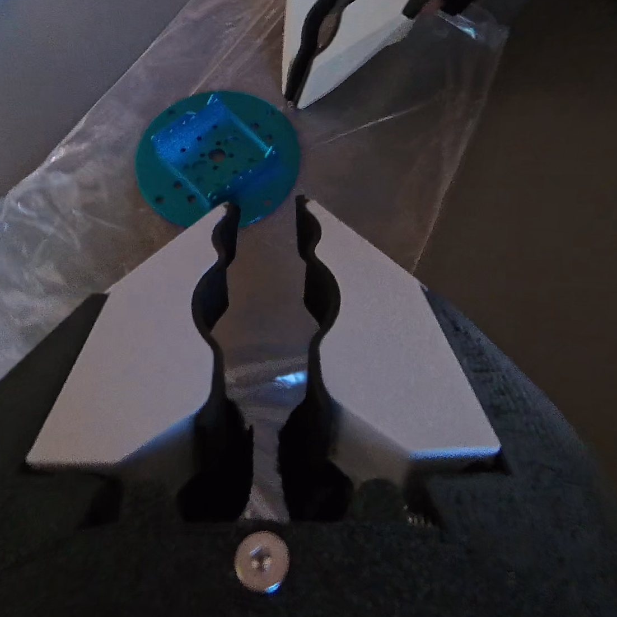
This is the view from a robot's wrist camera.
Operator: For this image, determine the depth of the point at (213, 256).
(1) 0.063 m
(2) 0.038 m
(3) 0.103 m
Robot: (3)
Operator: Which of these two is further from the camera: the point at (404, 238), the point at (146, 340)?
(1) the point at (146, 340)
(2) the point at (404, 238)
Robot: (2)
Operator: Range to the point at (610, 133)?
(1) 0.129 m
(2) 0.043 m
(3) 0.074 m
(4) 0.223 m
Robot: (4)
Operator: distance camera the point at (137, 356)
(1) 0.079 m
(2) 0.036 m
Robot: (1)
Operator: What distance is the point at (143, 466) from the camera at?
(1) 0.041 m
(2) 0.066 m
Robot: (2)
